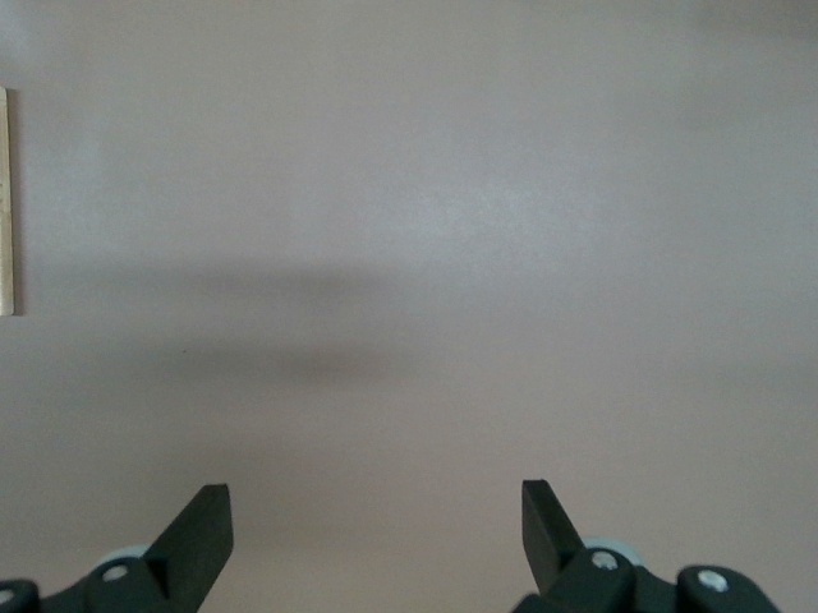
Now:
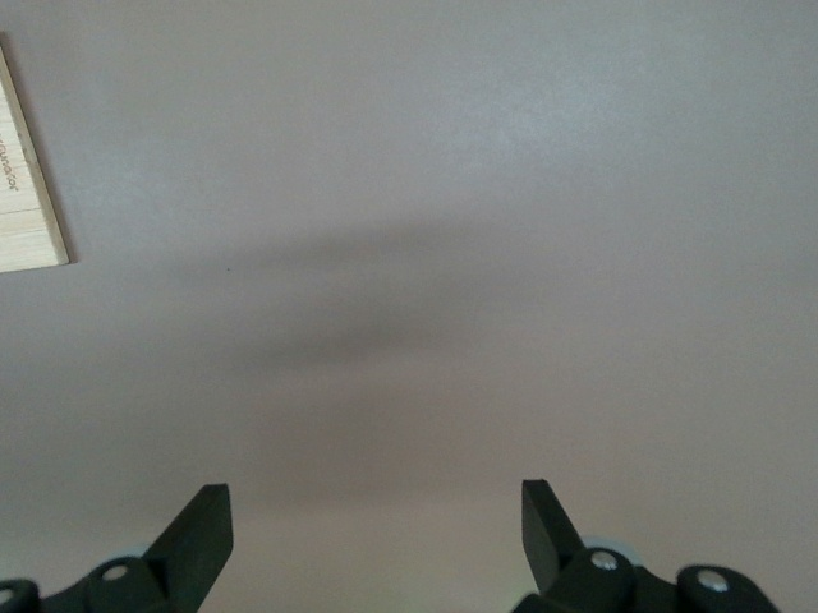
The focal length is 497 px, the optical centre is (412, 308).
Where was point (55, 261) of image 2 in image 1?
[2, 311]
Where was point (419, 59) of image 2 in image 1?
[405, 202]
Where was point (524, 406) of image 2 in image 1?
[444, 523]
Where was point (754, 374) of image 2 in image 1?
[643, 519]
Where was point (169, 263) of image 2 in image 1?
[124, 333]
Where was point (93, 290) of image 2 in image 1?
[33, 345]
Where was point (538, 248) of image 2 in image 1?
[479, 381]
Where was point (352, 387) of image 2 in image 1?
[283, 483]
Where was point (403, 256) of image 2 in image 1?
[358, 367]
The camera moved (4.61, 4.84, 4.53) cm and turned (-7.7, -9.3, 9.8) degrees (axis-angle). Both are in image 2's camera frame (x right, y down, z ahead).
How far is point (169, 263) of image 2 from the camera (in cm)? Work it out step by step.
Match in image 1: (124, 333)
Lens distortion: small
Without the rotation = (124, 333) rotated by (7.7, 9.3, -9.8) degrees = (226, 305)
Shift in x = 226 - 169 = 57 px
Pixels from centre = 226 - 412 = -186 px
Depth = (focal length · move right - pixels from centre · move ahead) / shift = (497 · 4.61 - (-186) · 4.53) / 57 = (2291.17 - (-842.58)) / 57 = 3133.75 / 57 = 55.0 cm
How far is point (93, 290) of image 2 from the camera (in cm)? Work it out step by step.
Match in image 1: (33, 345)
Lens distortion: small
Without the rotation = (33, 345) rotated by (7.7, 9.3, -9.8) degrees = (154, 329)
Shift in x = 154 - 93 = 61 px
Pixels from centre = 154 - 412 = -258 px
Depth = (focal length · move right - pixels from centre · move ahead) / shift = (497 · 4.61 - (-258) · 4.53) / 61 = (2291.17 - (-1168.74)) / 61 = 3459.91 / 61 = 56.7 cm
